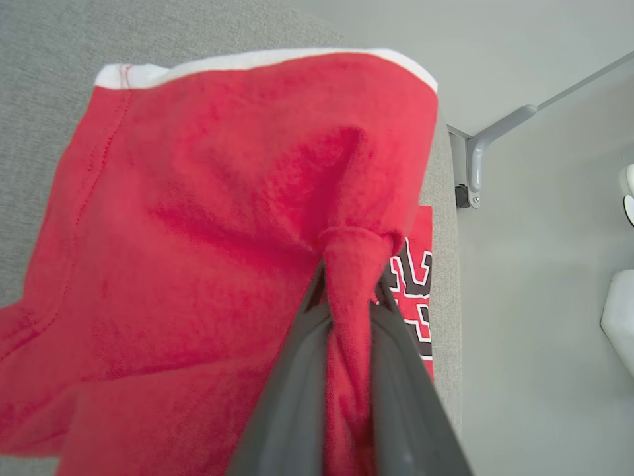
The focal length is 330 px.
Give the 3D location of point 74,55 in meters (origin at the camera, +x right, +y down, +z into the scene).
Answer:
(-0.147, -0.111, 0.199)

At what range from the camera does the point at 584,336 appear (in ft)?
3.448

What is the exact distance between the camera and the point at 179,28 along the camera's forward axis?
238 mm

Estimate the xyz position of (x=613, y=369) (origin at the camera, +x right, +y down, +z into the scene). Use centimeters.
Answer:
(105.2, 46.8, 108.4)

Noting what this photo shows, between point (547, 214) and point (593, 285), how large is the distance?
32.9 centimetres

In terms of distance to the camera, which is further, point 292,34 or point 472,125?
point 472,125

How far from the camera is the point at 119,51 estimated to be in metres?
0.213

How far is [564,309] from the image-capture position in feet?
3.419

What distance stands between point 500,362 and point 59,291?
0.995 meters

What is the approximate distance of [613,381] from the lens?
1069 millimetres

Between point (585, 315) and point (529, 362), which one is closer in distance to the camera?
point (529, 362)

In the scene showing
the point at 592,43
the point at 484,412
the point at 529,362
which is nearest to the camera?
the point at 592,43

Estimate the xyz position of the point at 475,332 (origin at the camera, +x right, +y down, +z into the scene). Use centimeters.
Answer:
(42.2, 25.1, 85.1)

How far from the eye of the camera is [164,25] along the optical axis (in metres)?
0.233

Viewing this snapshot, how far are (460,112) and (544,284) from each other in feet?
2.150

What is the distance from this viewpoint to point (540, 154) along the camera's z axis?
1.206 m

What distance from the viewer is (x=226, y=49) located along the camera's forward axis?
252mm

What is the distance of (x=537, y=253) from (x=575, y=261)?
224mm

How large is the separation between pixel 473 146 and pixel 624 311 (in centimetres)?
85.6

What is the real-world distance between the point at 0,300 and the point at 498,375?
1.000 m

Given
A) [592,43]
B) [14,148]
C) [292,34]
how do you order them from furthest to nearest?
1. [592,43]
2. [292,34]
3. [14,148]

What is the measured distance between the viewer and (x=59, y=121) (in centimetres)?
18.7
